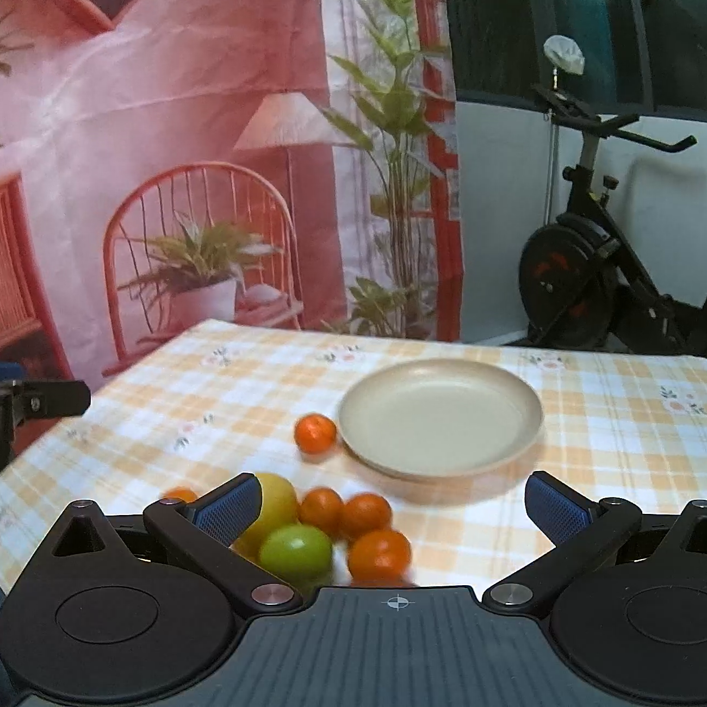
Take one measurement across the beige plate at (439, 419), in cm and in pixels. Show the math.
Real span ≈ 19.5 cm
Edge pixels: (337, 424), (543, 414)
Apparent span = √((543 − 337)² + (424 − 414)²) = 206 px
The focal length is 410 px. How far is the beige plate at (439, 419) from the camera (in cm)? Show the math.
Distance = focal length × real span / apparent span = 410 × 19.5 / 206 = 38.8 cm
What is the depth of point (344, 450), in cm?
37.9
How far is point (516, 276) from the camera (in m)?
1.64
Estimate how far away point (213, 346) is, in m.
0.62
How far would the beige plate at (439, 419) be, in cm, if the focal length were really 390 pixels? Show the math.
Distance = focal length × real span / apparent span = 390 × 19.5 / 206 = 36.9 cm
